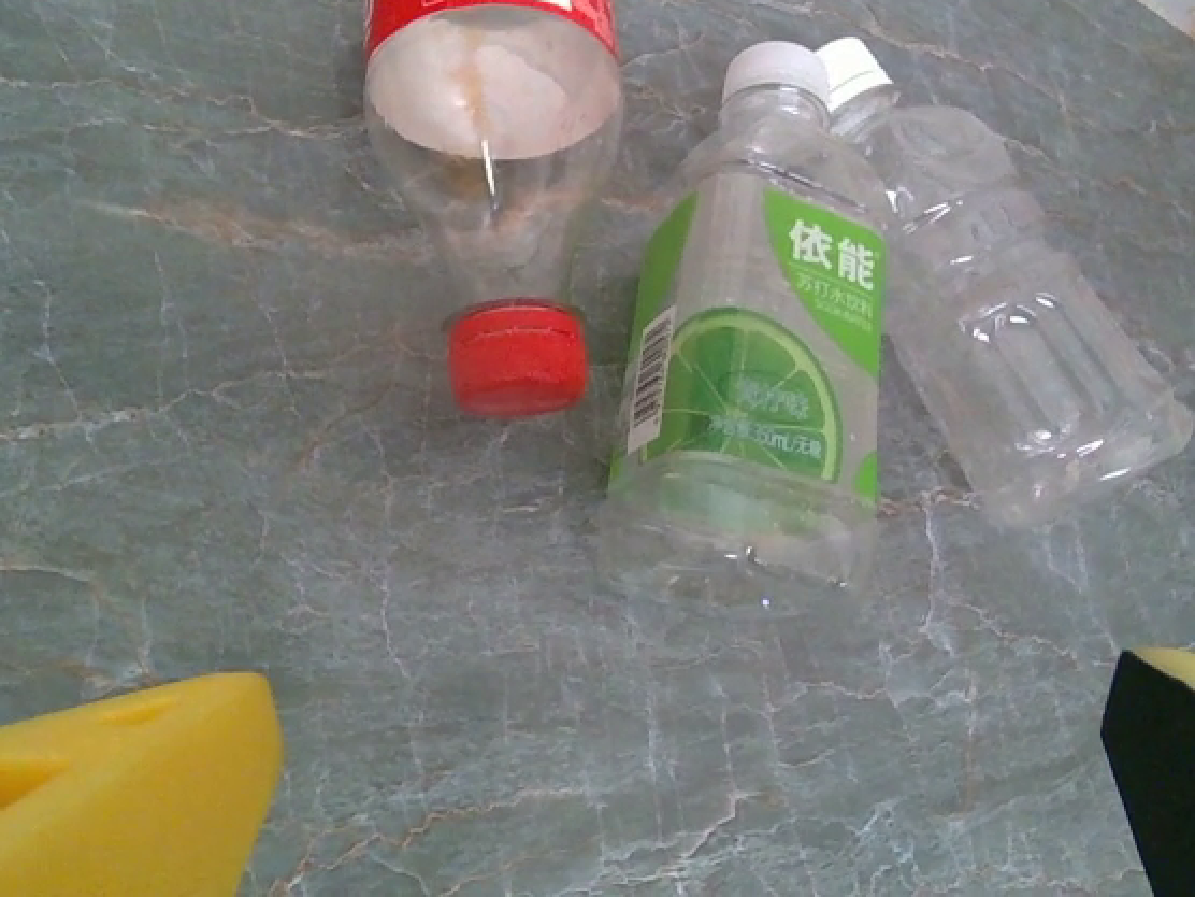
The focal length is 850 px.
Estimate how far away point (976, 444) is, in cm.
24.3
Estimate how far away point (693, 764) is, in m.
0.212
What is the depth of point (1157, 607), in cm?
30.9
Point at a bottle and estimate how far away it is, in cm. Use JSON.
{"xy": [495, 74], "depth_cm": 18.4}
